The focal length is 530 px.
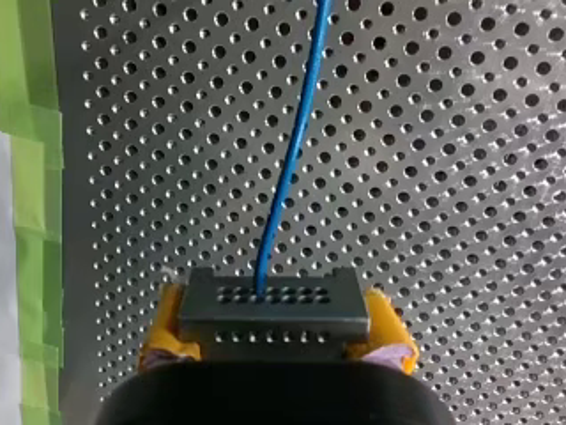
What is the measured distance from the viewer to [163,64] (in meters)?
0.36

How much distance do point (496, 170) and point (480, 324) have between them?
13.1 centimetres

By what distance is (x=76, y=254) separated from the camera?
0.44m

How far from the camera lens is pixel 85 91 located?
0.37 metres

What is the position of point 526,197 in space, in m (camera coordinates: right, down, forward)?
(0.166, -0.010, 0.371)

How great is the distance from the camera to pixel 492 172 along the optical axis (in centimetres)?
36.8

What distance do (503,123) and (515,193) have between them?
53mm

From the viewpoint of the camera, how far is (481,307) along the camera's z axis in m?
0.42

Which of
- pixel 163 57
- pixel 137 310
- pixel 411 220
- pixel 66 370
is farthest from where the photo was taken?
pixel 66 370

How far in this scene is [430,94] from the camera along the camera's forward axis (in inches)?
13.65

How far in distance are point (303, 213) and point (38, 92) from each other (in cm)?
20.9

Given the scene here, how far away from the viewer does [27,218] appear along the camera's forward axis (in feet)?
1.40

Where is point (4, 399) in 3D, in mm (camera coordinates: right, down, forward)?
(-289, 193, 540)

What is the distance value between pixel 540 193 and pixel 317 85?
0.552 feet

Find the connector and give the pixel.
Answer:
[275,305]

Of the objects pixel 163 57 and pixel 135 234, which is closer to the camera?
pixel 163 57

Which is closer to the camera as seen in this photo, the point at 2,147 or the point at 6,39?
the point at 6,39

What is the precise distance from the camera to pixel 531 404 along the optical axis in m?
0.46
